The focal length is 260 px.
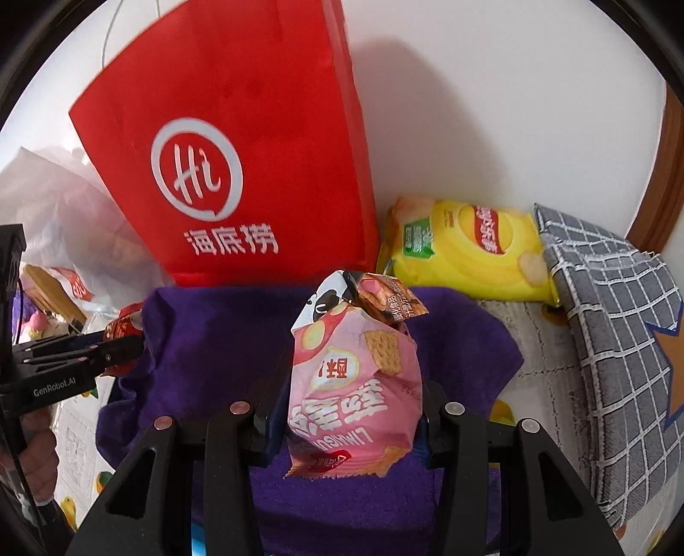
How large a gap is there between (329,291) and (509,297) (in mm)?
192

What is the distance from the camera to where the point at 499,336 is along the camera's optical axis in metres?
0.18

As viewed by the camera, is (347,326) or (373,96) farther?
(373,96)

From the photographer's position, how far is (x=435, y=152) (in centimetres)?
23.9

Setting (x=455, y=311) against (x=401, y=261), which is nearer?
(x=455, y=311)

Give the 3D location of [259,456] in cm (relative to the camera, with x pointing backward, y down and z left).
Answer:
(-6.3, 4.8, 2.6)

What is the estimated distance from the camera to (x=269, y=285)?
0.759ft

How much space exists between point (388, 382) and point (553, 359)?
20.6cm

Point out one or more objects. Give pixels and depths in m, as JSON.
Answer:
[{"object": "yellow crisp packet", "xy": [465, 248], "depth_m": 0.218}, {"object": "pink biscuit bag", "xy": [354, 385], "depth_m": 0.073}]

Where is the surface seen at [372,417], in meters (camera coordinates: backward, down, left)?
(-0.067, 0.035, -0.007)

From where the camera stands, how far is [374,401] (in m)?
0.07

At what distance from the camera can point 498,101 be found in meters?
0.18

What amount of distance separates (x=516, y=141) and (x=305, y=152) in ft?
0.78

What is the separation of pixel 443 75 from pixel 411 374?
0.26m

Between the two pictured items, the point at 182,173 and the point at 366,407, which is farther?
the point at 182,173

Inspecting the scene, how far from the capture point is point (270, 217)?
0.17 m

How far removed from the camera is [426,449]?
6.6 cm

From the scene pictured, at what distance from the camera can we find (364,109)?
21.2 centimetres
